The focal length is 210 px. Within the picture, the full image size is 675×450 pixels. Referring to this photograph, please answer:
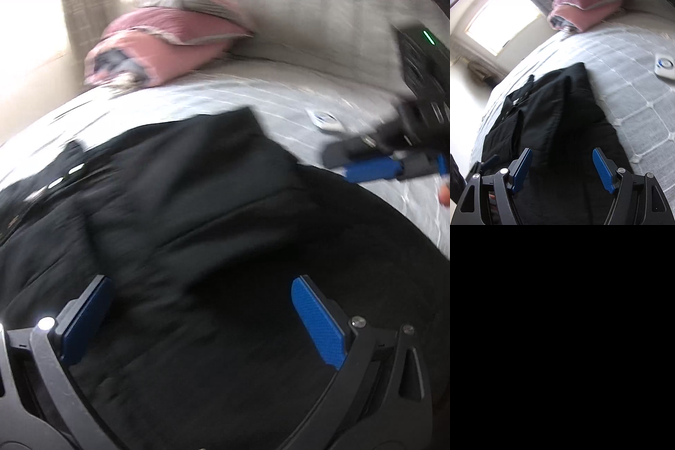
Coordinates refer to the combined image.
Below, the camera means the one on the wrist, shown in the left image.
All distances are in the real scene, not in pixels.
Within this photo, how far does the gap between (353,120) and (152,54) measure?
675mm

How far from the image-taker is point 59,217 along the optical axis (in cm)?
20.7

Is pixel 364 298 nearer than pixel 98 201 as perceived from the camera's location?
Yes

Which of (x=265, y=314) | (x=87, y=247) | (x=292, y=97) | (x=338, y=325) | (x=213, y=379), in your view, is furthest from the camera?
(x=292, y=97)

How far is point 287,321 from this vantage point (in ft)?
0.433

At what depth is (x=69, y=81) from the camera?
1.334 meters

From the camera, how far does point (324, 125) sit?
1.113 feet

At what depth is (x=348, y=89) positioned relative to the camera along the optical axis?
1.739 feet

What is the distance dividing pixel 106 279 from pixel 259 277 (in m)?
0.107

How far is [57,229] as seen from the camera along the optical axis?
0.195m

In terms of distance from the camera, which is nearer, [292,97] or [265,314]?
[265,314]

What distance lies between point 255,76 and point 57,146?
66.4cm

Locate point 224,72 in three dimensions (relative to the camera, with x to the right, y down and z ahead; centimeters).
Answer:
(1.4, -57.7, 65.5)

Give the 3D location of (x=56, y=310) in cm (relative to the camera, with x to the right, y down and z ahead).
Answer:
(-14.9, 8.0, 13.5)

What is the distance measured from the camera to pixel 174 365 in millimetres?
119

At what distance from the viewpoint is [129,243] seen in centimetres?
18.3

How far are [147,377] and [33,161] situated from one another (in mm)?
609
